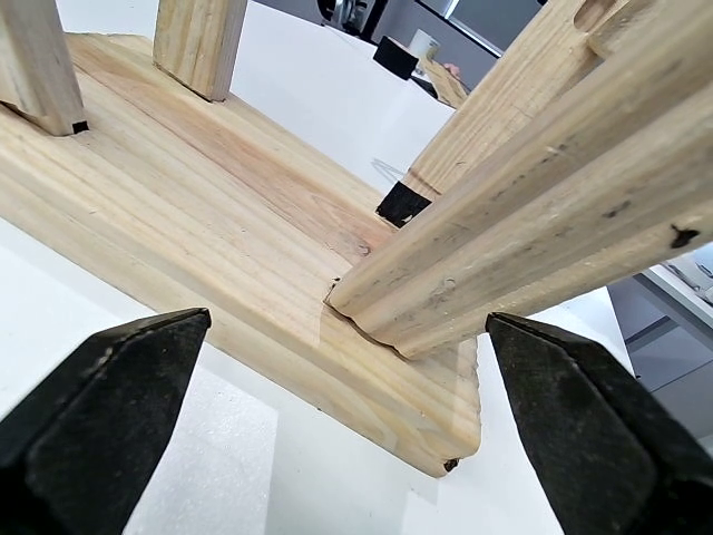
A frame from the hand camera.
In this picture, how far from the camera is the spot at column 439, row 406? 13 centimetres
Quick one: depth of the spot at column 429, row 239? 11 centimetres
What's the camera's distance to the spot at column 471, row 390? 15 centimetres
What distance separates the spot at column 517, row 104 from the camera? 17 centimetres
